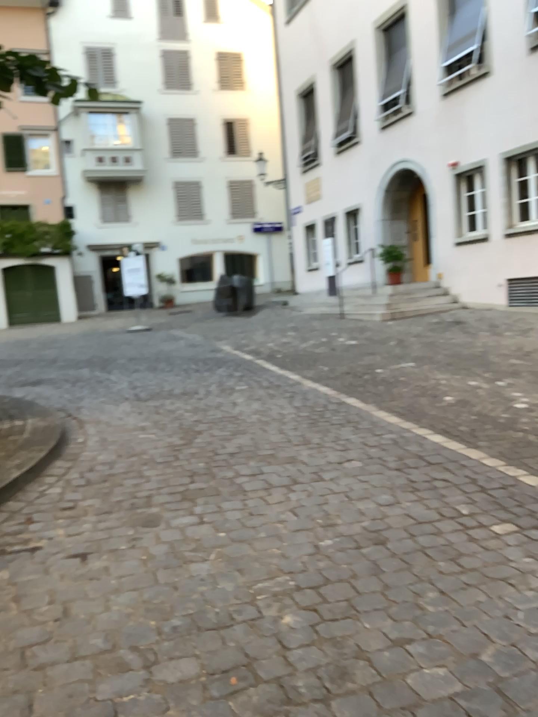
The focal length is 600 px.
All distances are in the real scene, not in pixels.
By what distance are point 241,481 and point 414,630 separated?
1.74 meters

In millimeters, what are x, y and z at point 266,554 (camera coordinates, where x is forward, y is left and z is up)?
(2805, 7, -949)

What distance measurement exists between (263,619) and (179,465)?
1939mm

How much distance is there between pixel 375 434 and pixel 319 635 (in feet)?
9.10

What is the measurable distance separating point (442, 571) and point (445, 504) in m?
0.80

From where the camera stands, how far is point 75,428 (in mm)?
4953

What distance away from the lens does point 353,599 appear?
2.42 metres

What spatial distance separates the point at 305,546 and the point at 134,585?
0.82 metres

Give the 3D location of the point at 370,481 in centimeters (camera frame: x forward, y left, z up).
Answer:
(377, -64, -82)

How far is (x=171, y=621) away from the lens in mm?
2281

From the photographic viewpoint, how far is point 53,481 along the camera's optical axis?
149 inches

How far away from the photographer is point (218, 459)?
167 inches

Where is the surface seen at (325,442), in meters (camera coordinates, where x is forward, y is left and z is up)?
(4.64, -0.44, -0.71)

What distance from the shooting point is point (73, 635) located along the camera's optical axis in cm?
220

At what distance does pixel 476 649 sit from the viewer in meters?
2.10

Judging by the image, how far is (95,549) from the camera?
288cm

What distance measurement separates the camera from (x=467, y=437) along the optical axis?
472 centimetres
